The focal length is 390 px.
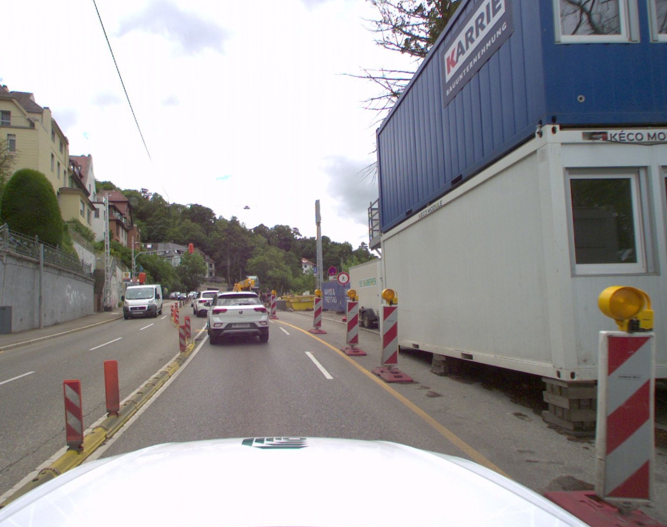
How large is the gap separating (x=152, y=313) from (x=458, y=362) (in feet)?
70.3

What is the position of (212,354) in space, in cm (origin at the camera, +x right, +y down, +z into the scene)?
(-307, 224, 939)

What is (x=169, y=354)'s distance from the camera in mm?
9326

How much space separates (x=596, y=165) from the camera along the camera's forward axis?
16.8 ft

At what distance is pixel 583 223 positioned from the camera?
7310 millimetres

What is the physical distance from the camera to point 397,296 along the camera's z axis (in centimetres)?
959

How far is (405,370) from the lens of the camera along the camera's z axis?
7574 millimetres

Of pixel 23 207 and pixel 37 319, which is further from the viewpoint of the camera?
pixel 23 207

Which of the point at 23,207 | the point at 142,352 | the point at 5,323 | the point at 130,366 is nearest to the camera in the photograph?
the point at 130,366

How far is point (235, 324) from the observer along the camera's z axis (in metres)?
10.6

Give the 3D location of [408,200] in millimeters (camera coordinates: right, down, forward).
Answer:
(1510, -1322, 8997)

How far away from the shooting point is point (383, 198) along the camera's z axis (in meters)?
10.6

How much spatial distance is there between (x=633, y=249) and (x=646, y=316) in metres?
0.75

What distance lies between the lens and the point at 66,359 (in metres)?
8.64

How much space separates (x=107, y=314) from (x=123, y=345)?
18270 millimetres

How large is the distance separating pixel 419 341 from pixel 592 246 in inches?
128

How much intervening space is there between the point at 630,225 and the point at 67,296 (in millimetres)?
23293

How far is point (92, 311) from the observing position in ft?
82.0

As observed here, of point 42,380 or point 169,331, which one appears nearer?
point 42,380

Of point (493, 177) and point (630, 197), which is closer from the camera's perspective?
point (630, 197)

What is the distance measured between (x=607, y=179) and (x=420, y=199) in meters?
3.47

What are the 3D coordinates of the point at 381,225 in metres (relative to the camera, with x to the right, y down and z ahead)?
(1.14, -0.95, 10.69)

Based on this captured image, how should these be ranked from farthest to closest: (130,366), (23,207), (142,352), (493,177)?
1. (23,207)
2. (142,352)
3. (130,366)
4. (493,177)
